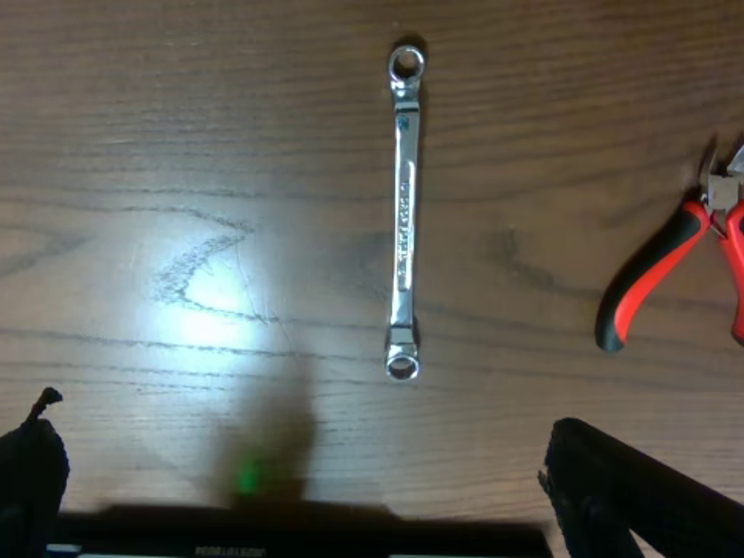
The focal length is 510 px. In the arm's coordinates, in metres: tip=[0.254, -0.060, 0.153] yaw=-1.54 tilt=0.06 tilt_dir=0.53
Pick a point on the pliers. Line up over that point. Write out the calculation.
Pliers: at (713, 211)
Where the gripper would land: (312, 222)
Gap right in the picture ≈ 0.184 m
Gap up in the picture ≈ 0.011 m
Picture right, in the arm's axes = (cos(yaw), sin(yaw)) = (cos(-1.54), sin(-1.54)) = (0.031, -1.000)
Picture up, in the arm's axes = (-sin(yaw), cos(yaw)) = (1.000, 0.031)
Move = gap right · picture right + gap up · picture up = 0.184 · (0.031, -1.000) + 0.011 · (1.000, 0.031) = (0.017, -0.184) m
New position = tip + move = (0.254, -0.060) + (0.017, -0.184) = (0.271, -0.244) m
Distance to move = √(0.017² + (-0.184)²) = 0.185 m
Lined up before the move (within 0.02 m)? 0.185 ≥ 0.02, so no
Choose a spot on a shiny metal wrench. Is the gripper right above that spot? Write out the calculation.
Shiny metal wrench: at (403, 75)
Where the gripper would land: (312, 222)
Gap right in the picture ≈ 0.039 m
Gap up in the picture ≈ 0.069 m
Picture right, in the arm's axes = (cos(yaw), sin(yaw)) = (cos(-1.54), sin(-1.54)) = (0.031, -1.000)
Picture up, in the arm's axes = (-sin(yaw), cos(yaw)) = (1.000, 0.031)
Move = gap right · picture right + gap up · picture up = 0.039 · (0.031, -1.000) + 0.069 · (1.000, 0.031) = (0.070, -0.037) m
New position = tip + move = (0.254, -0.060) + (0.070, -0.037) = (0.324, -0.097) m
Distance to move = √(0.070² + (-0.037)²) = 0.079 m
Lined up (within 0.02 m)? 0.079 ≥ 0.02, so no
